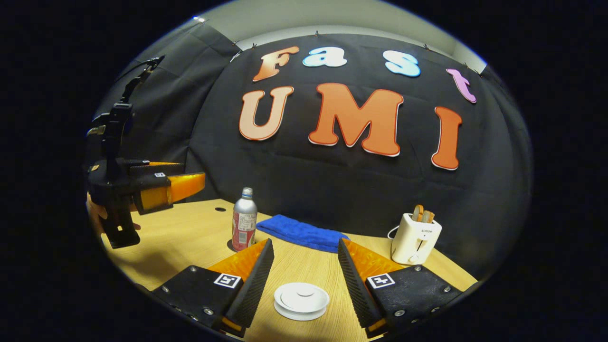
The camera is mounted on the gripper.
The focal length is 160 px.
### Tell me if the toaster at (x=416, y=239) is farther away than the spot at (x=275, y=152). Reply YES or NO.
NO

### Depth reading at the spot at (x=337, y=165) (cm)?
55.8 cm

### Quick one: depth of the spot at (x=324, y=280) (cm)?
27.1 cm

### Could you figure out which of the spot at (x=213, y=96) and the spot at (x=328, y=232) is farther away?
the spot at (x=213, y=96)

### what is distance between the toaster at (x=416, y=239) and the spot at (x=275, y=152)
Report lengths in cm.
62.2 cm

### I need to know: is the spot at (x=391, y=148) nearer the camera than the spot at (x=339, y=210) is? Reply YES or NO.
YES

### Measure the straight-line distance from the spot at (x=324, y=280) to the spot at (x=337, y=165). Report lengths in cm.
44.0 cm

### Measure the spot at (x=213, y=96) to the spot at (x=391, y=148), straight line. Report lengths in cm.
96.3 cm

